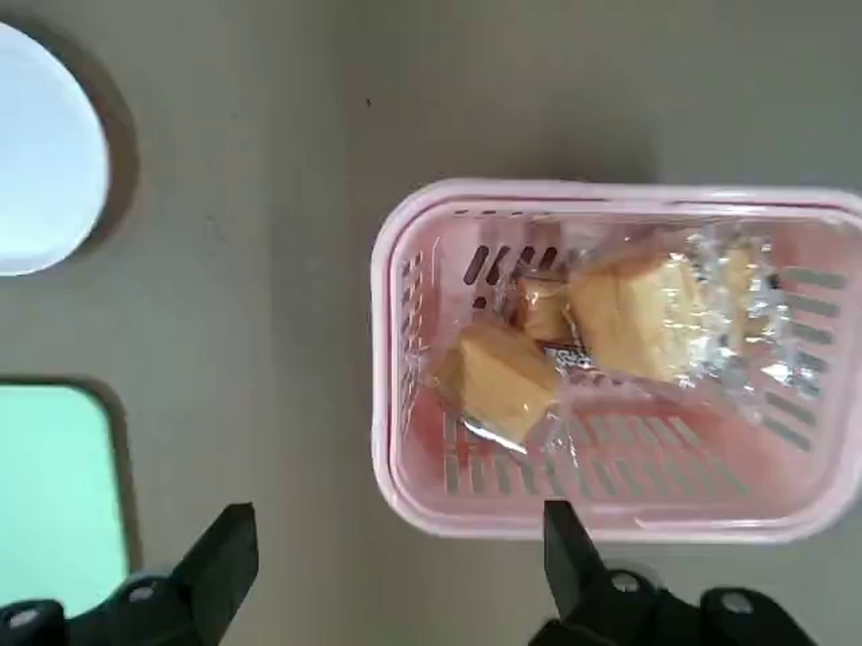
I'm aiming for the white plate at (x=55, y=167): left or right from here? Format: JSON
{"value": "left"}

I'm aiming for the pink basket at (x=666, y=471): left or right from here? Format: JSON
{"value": "right"}

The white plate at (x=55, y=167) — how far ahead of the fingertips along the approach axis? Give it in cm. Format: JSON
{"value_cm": 26.2}

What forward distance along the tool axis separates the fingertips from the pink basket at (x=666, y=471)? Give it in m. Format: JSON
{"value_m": 0.194}

